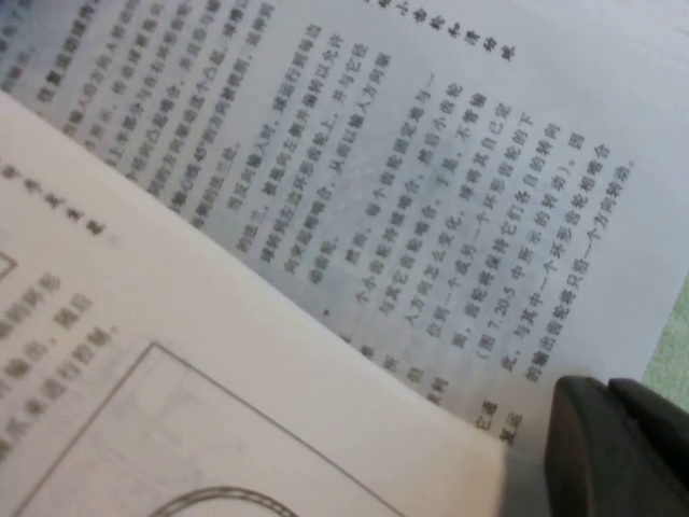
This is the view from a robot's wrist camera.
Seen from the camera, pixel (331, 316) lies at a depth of 12.2 cm.
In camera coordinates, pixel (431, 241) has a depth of 12.5 cm.
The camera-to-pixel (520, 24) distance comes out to 13.1 cm.
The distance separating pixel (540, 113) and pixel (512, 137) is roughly 0.7 cm.
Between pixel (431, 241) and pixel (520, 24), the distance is 4.8 cm.
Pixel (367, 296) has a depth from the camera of 12.2 cm.
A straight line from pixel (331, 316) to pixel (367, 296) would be 0.8 cm long.
